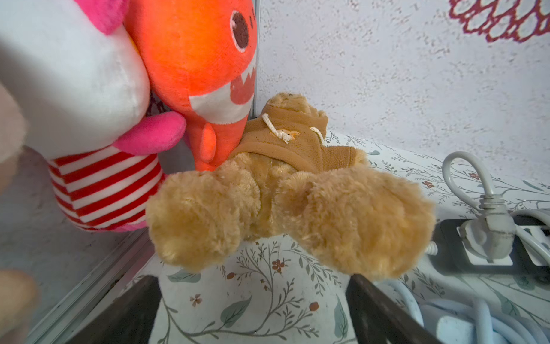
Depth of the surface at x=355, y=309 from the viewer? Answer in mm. around 92 millimeters
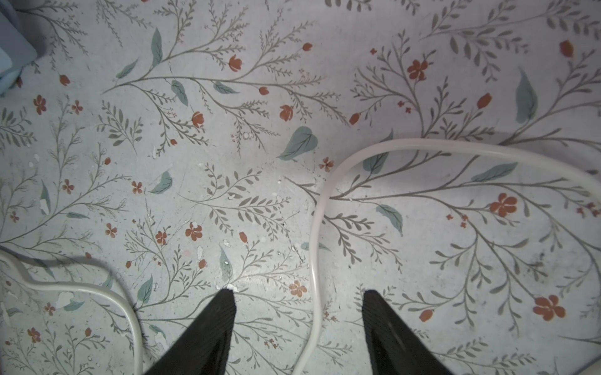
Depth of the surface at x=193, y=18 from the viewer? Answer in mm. around 172 millimeters
